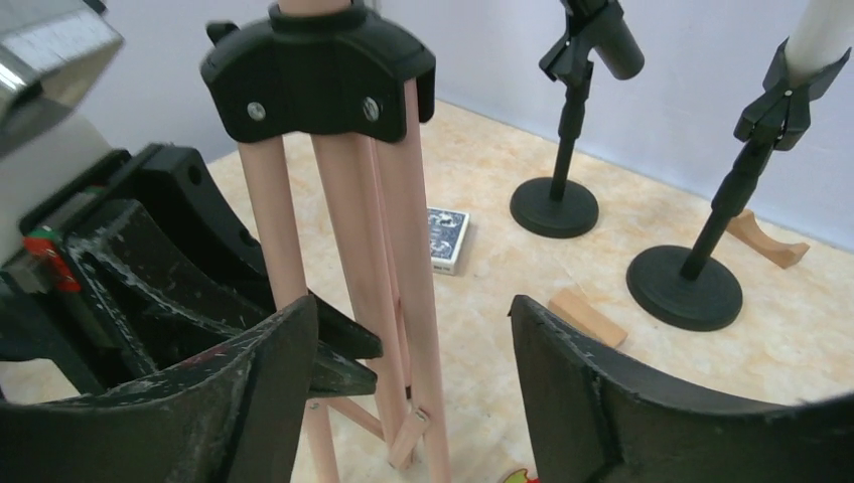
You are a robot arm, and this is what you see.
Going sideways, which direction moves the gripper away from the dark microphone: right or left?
Left

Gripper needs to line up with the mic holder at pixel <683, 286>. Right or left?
Right

